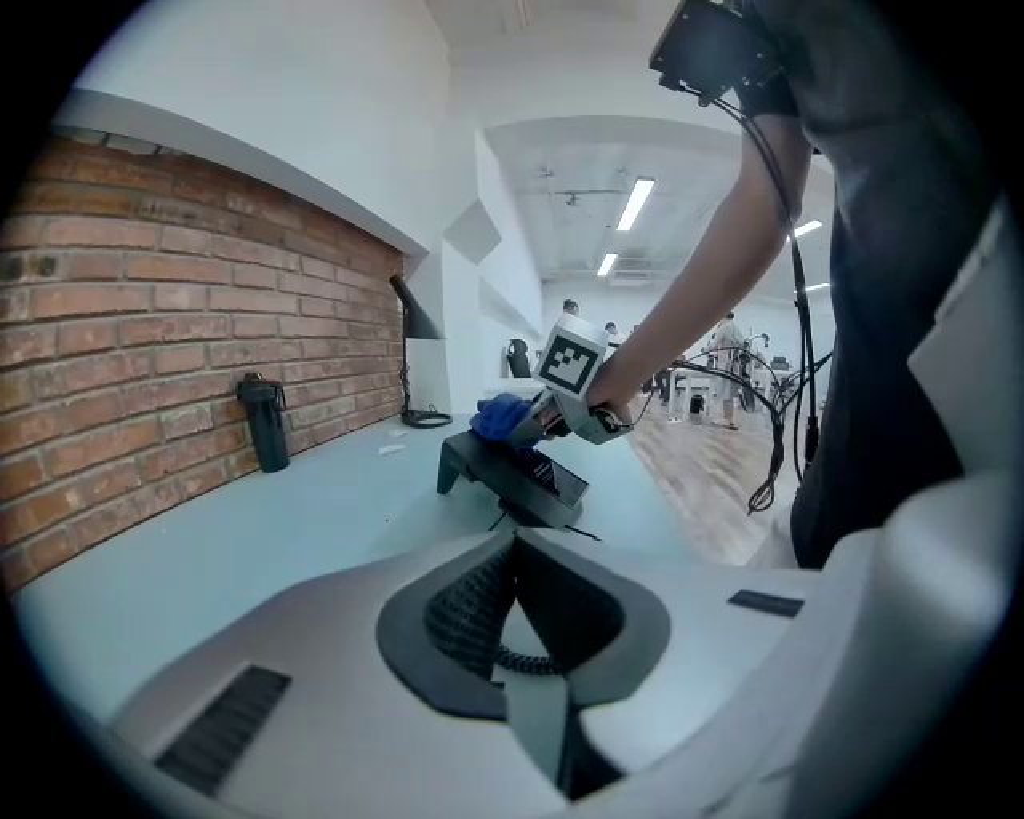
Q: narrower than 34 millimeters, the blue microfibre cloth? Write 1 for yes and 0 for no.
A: 0
